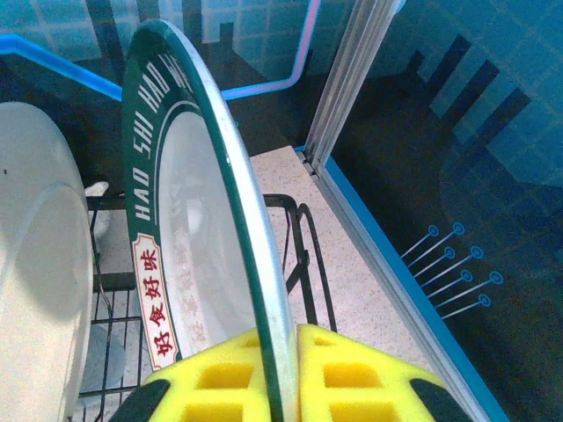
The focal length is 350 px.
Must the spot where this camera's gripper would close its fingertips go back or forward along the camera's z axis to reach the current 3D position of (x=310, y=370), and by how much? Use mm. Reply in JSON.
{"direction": "back", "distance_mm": 27}

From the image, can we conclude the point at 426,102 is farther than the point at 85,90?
Yes

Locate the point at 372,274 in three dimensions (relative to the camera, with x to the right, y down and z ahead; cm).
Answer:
(14.4, 9.7, 55.4)

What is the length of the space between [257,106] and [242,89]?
0.048m

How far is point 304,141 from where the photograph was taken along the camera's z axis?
2.130 feet

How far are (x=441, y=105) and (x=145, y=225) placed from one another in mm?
367

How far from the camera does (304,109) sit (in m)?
0.568

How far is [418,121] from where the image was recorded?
1.479 ft

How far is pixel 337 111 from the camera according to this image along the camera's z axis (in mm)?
559

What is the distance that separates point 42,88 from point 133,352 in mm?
308

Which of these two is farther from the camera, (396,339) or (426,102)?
(396,339)

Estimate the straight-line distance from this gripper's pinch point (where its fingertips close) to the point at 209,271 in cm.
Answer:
9.4

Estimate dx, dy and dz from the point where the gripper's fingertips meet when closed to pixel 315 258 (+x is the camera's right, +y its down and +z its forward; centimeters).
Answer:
(4.9, 3.3, 44.2)

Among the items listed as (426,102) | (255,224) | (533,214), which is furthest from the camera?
(426,102)

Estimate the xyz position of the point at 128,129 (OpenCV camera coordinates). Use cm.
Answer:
(-8.3, -4.6, 18.5)

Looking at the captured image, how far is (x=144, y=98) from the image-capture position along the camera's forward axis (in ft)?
0.517

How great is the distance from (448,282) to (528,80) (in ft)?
0.934

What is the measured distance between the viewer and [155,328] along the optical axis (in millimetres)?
212

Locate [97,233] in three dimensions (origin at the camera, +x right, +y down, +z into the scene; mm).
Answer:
(-232, 24, 429)

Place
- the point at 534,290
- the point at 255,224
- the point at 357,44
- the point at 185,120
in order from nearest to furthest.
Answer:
the point at 255,224, the point at 185,120, the point at 534,290, the point at 357,44

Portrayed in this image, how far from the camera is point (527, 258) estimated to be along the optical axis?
1.235ft

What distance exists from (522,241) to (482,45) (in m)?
0.213

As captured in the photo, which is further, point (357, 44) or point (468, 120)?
point (357, 44)

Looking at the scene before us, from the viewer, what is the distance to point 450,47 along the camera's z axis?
0.376 metres

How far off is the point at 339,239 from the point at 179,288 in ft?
1.267

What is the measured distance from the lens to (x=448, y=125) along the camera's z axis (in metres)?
0.412

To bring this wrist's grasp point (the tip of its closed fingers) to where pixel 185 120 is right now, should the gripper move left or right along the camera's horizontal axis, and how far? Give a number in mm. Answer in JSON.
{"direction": "left", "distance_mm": 43}
